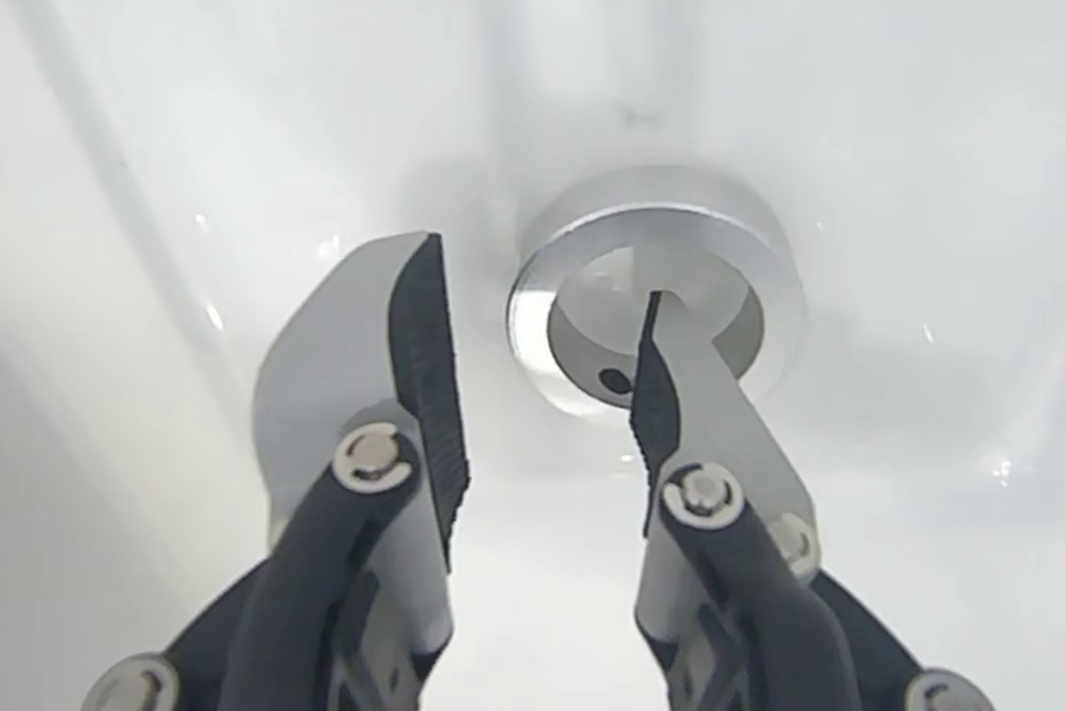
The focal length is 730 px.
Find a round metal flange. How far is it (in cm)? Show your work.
Pixel: (626, 236)
Opposite edges: (509, 306), (794, 268)
Size in the image = √((794 − 509)² + (306 − 268)²) = 288 px
Physical size ≈ 4.9 cm
Depth = focal length × physical size ÷ size in the image = 730 × 4.9 ÷ 288 = 12.4 cm
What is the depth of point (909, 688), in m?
0.073
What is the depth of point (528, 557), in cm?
19.2
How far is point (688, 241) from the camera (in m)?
0.120
